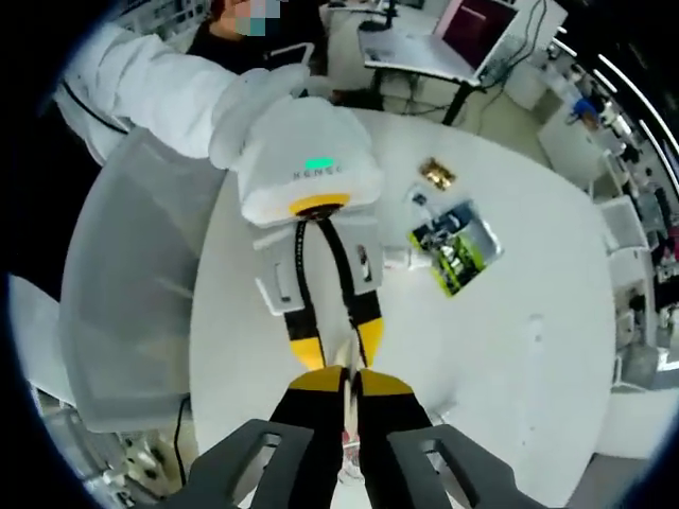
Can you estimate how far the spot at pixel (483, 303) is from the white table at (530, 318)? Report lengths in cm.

13.1 centimetres

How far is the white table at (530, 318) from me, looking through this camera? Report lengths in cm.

31.5 centimetres

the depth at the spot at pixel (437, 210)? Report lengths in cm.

34.9 centimetres

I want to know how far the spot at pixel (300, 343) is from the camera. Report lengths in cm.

14.7 centimetres

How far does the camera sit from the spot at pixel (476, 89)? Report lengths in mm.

354 millimetres

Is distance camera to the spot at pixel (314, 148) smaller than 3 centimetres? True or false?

False

